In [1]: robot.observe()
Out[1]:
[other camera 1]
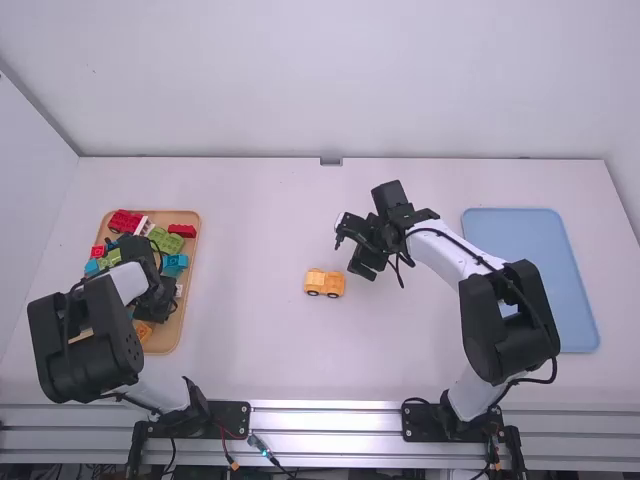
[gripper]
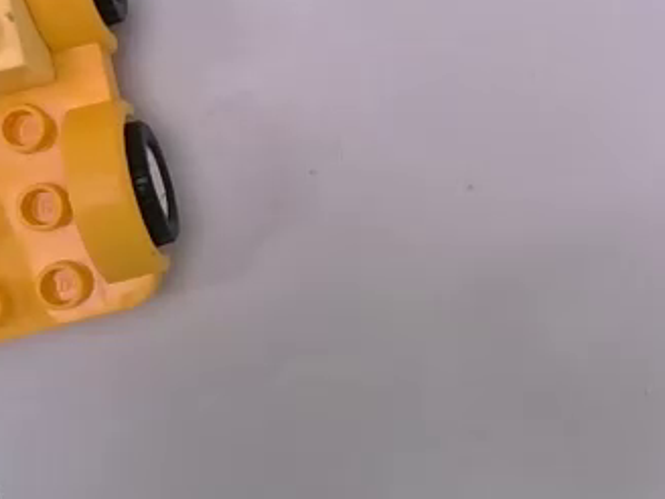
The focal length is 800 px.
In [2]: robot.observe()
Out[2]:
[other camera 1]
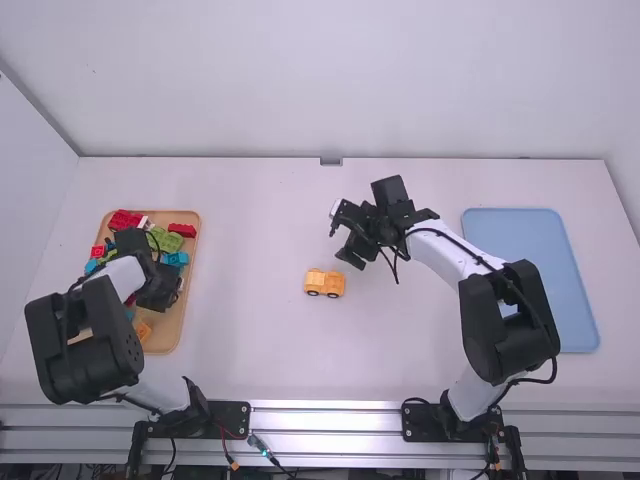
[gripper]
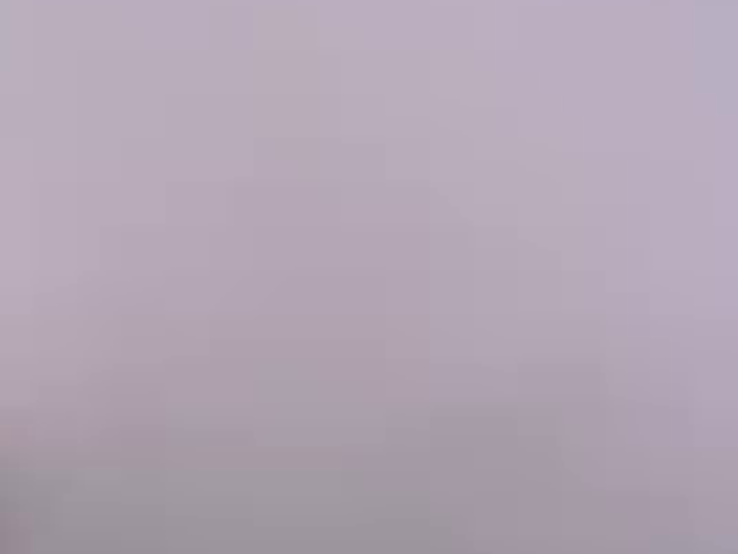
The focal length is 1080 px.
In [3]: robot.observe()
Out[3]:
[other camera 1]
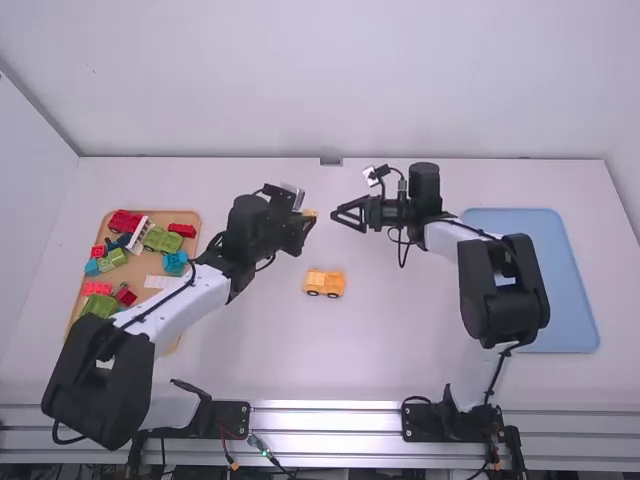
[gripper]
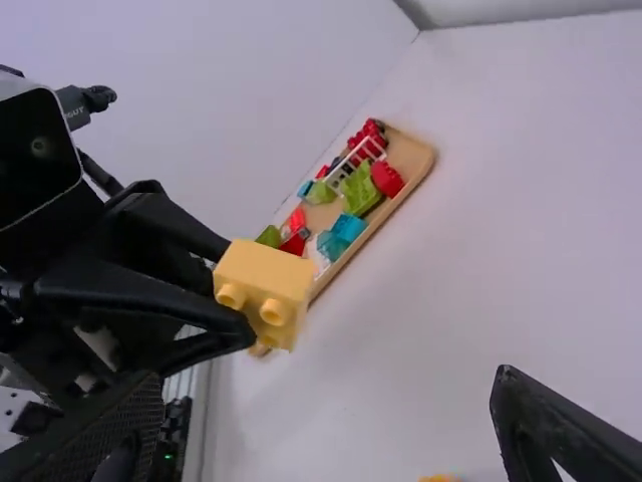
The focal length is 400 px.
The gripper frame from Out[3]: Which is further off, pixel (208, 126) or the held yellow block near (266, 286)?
Pixel (208, 126).
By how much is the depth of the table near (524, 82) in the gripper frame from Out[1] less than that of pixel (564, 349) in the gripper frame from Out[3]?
61 mm.
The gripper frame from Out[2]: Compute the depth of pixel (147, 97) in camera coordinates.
Approximately 210 mm.
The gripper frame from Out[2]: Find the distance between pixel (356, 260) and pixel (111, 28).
Approximately 67 mm.
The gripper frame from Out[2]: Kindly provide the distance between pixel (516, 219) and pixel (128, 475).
Approximately 92 mm.
